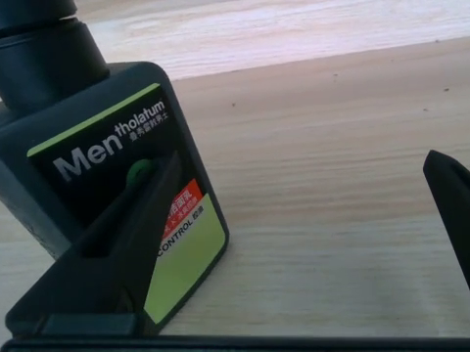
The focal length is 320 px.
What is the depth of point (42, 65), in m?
0.092
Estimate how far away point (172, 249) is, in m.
0.139
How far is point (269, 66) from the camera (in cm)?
40.8
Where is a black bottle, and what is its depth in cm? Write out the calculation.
Location: (84, 120)
Edge pixels: (21, 222), (147, 62)
Size in the image = √((147 - 21)² + (222 - 62)²) = 204 px
True size ≈ 6.9 cm
Distance = focal length · true size / size in the image = 320 · 6.9 / 204 = 10.8 cm
